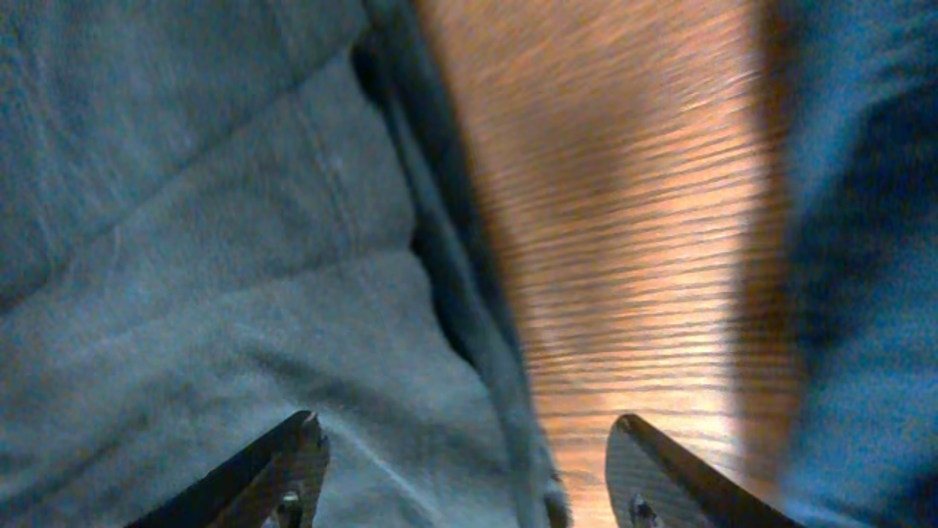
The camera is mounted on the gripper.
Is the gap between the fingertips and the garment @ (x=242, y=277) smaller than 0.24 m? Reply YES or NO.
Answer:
YES
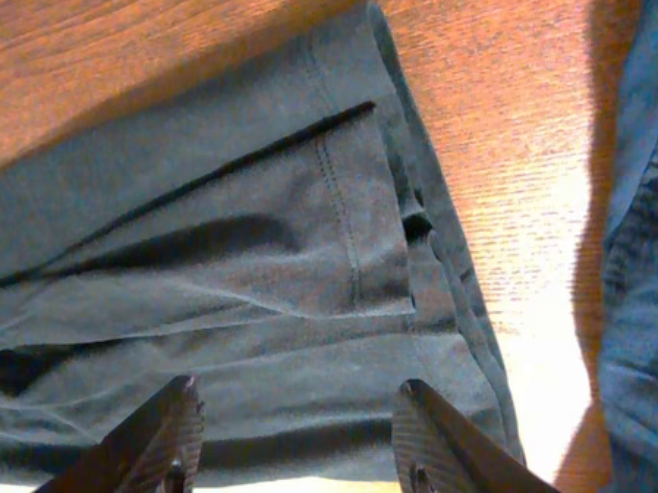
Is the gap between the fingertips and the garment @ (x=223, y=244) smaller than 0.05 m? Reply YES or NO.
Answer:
NO
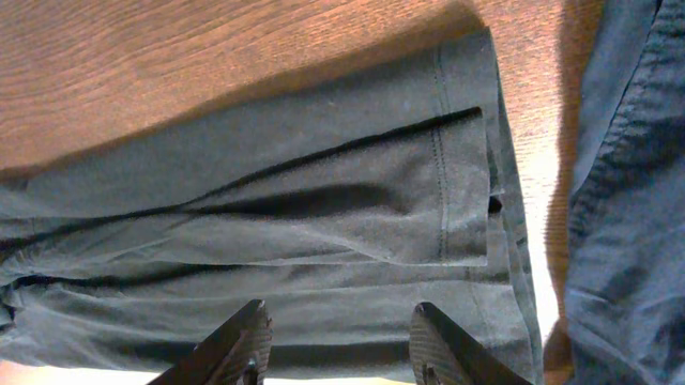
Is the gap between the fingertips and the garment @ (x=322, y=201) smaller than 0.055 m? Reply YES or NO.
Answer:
NO
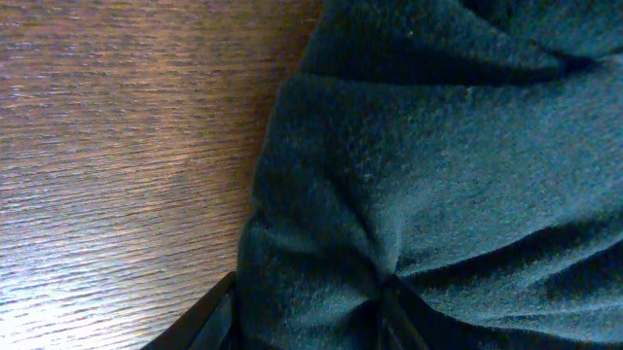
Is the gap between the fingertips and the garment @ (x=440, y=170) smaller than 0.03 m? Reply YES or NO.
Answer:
NO
